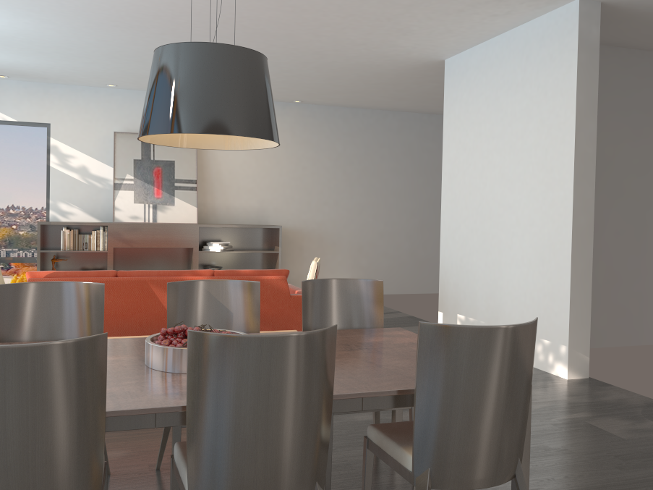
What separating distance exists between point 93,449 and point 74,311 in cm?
144

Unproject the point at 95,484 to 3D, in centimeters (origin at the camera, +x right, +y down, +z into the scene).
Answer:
(-67, 69, 188)

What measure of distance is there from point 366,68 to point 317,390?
21.1 ft

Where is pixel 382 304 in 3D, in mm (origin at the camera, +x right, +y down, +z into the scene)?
(313, 329, 3565)

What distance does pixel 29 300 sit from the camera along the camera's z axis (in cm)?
309

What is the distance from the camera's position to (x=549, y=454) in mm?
3623

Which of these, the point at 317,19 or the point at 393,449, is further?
the point at 317,19

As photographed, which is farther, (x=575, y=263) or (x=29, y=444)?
(x=575, y=263)

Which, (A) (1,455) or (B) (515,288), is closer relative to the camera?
(A) (1,455)

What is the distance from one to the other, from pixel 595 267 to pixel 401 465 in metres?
5.06

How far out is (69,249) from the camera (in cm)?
881

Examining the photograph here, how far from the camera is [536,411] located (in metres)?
4.44

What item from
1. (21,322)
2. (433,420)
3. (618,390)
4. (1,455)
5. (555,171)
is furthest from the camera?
(555,171)

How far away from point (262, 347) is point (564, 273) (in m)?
4.15

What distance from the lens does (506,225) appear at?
6179mm

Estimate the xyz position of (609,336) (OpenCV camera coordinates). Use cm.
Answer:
(300, 97, 677)

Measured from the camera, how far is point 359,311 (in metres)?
3.61

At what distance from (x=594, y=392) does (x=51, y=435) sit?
4.32 m

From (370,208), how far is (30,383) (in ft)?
30.8

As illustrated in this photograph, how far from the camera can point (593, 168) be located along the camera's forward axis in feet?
17.5

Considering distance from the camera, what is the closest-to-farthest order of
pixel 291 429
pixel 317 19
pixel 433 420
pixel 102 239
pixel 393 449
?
pixel 291 429
pixel 433 420
pixel 393 449
pixel 317 19
pixel 102 239

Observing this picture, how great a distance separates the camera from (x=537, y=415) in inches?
172

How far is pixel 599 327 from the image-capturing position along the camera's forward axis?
672cm
